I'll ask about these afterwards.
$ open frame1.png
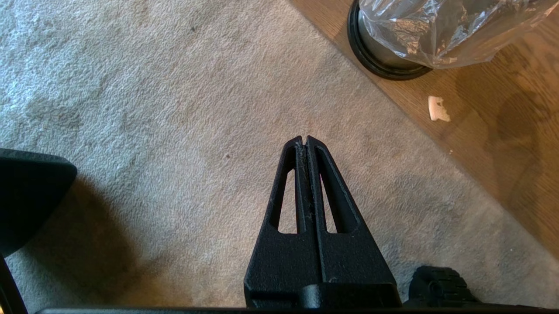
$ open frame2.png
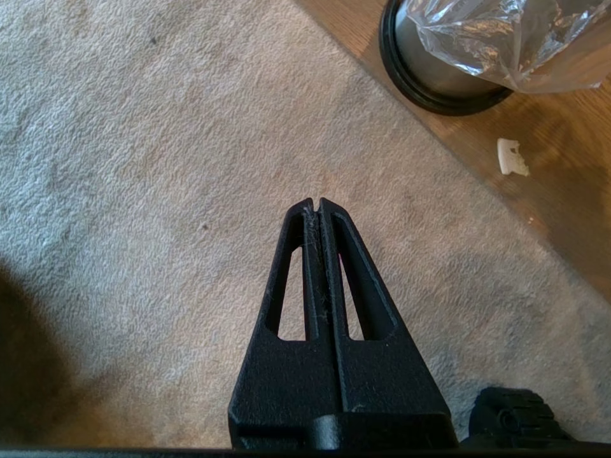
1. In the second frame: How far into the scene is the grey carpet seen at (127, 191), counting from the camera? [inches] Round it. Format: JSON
{"result_in": 24}
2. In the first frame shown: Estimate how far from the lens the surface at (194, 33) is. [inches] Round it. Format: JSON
{"result_in": 24}
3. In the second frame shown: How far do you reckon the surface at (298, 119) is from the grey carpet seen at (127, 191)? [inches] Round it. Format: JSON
{"result_in": 11}
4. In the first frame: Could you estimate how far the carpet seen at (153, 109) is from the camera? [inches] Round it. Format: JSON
{"result_in": 24}
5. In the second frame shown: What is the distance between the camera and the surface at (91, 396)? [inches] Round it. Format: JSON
{"result_in": 24}
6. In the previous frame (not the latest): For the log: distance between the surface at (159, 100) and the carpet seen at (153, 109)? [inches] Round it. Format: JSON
{"result_in": 1}
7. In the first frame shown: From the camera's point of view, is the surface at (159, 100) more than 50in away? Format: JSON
{"result": false}
